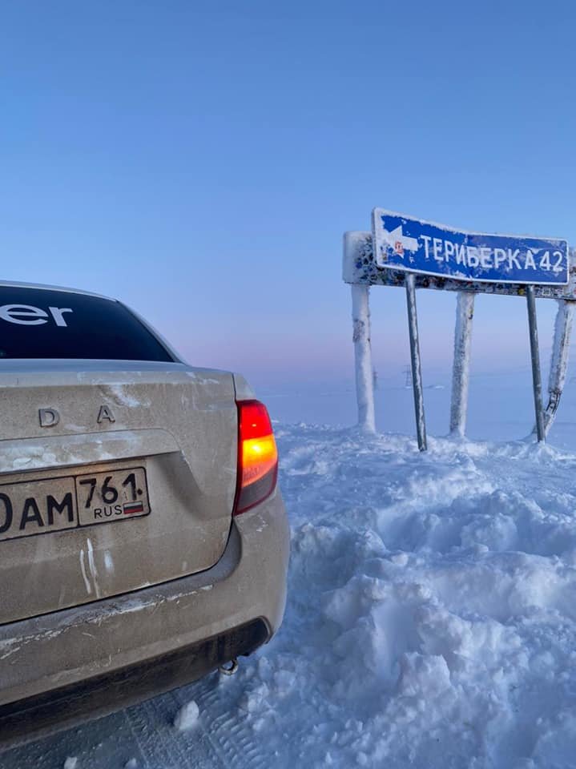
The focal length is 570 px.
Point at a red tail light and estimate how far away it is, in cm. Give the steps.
Pixel: (255, 456)
Edge pixels: (252, 506), (255, 400)
Size in the image = √((255 − 252)² + (506 − 400)²) = 106 px
True size ≈ 34.1 cm
Depth = focal length × true size ÷ size in the image = 570 × 34.1 ÷ 106 = 183.4 cm
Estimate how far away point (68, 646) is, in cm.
152.9
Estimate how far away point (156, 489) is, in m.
1.668
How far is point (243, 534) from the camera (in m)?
1.760
